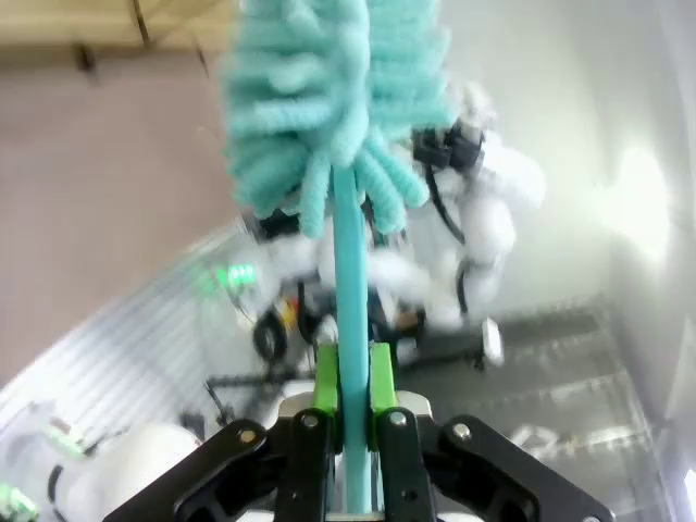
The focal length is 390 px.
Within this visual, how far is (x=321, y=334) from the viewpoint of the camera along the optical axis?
134.8 centimetres

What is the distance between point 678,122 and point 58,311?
2496mm

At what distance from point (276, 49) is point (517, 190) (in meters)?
0.658

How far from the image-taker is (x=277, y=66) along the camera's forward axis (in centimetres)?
10.5

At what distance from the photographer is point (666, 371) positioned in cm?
204.1

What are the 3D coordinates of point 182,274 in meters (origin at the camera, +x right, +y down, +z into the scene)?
(-0.422, 0.019, 0.936)

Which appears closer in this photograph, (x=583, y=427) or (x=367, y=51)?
(x=367, y=51)

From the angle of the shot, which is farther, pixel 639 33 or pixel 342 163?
pixel 639 33

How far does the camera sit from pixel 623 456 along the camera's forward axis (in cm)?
205.6

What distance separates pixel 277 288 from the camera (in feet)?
3.711

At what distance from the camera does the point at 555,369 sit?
3.051 meters

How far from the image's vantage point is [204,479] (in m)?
0.083

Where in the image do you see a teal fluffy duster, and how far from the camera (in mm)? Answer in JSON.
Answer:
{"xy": [333, 121], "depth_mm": 111}

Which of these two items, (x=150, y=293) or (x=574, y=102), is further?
(x=574, y=102)

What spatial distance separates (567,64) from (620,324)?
2405 mm

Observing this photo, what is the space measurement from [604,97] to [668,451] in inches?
105.17

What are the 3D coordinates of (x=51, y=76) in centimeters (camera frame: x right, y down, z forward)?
(-51.4, -32.8, 48.3)

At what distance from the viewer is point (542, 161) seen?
3199 mm
